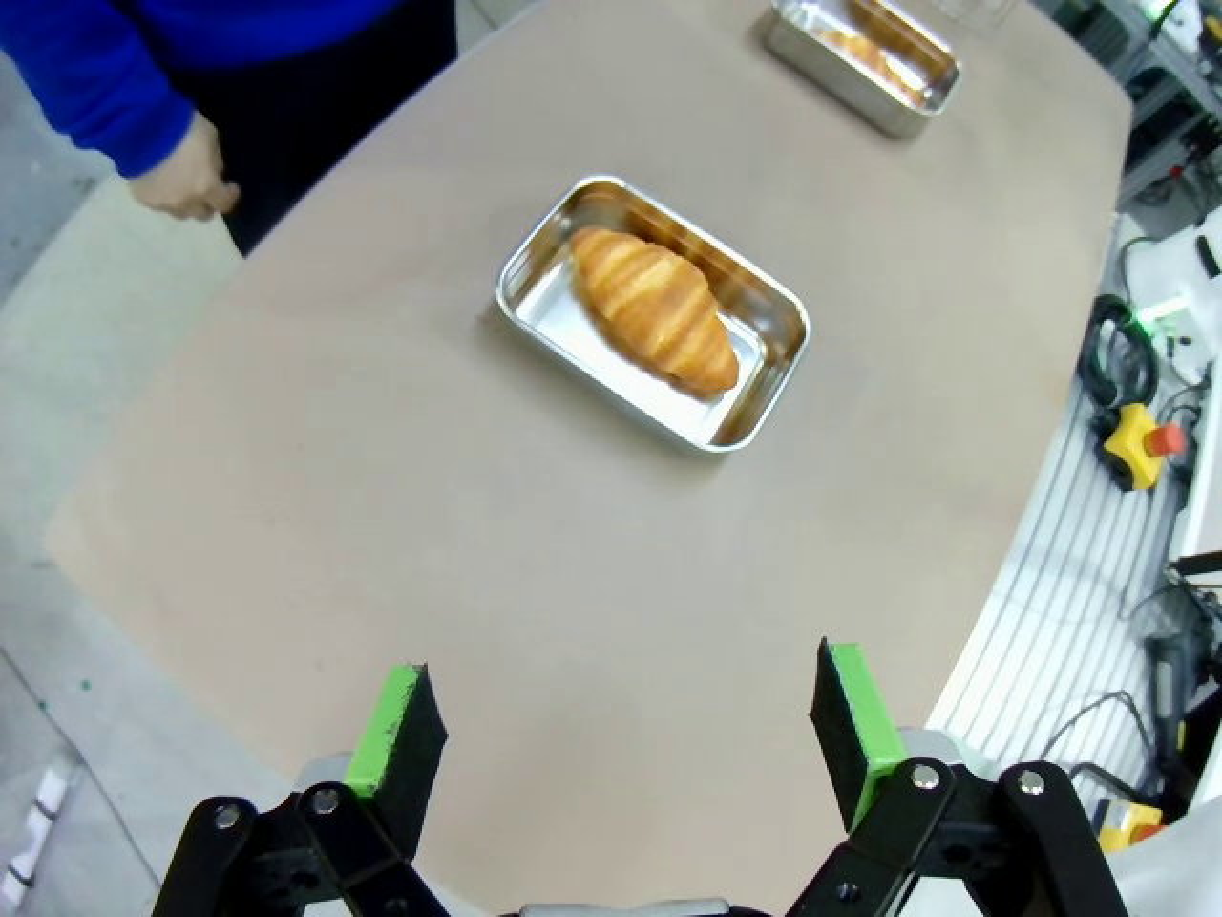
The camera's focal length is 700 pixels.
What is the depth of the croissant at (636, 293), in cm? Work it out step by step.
Physical size ≈ 13.9 cm
Edge pixels: (571, 245), (737, 367)
Size in pixels = √((737 − 571)² + (367 − 245)²) = 206 px
Depth = focal length × physical size / size in pixels = 700 × 13.9 / 206 = 47.2 cm
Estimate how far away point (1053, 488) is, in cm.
68.1
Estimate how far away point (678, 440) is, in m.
0.441
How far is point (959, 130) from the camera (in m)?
0.586
